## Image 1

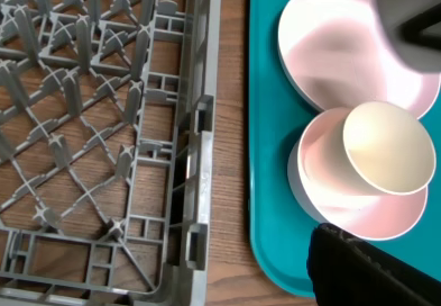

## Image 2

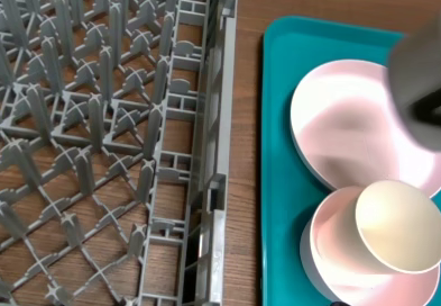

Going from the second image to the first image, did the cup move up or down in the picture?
up
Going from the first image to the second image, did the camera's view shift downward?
no
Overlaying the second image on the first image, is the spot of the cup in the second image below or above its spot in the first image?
below
